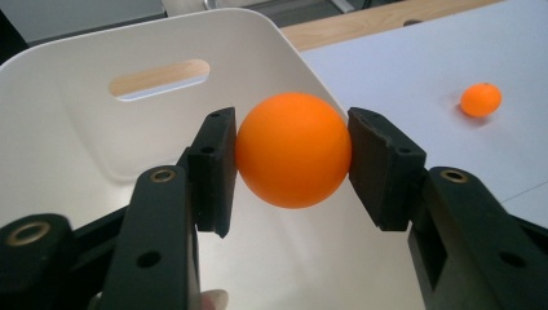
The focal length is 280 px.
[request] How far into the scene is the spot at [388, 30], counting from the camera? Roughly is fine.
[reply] Around 46 cm.
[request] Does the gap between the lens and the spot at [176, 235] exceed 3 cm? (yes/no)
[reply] Yes.
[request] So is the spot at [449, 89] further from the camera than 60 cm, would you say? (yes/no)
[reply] No.
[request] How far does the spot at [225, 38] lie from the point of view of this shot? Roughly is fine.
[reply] Around 23 cm.
